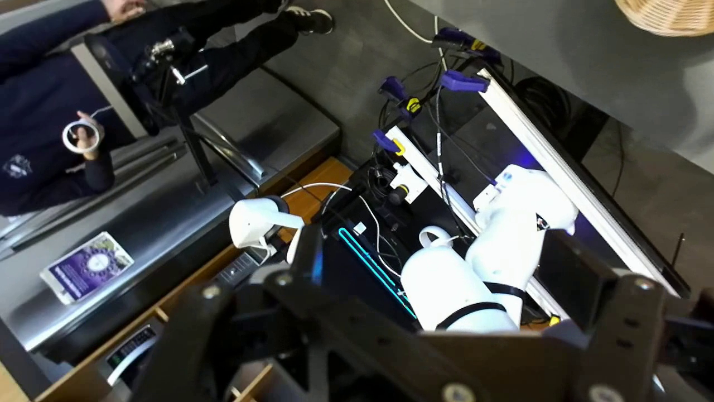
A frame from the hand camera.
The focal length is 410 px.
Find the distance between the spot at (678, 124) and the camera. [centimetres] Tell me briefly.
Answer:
Measured from the camera, the spot at (678, 124) is 54.3 cm away.
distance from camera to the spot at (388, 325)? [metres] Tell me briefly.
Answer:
The spot at (388, 325) appears at a camera distance of 0.090 m.
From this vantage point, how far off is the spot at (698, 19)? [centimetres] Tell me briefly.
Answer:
Looking through the camera, the spot at (698, 19) is about 43.4 cm away.
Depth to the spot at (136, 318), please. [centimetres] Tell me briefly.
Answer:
Looking through the camera, the spot at (136, 318) is about 212.3 cm away.
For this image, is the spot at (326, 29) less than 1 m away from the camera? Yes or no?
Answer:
No
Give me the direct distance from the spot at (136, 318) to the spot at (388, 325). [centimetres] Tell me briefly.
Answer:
The distance from the spot at (136, 318) to the spot at (388, 325) is 241.0 cm.
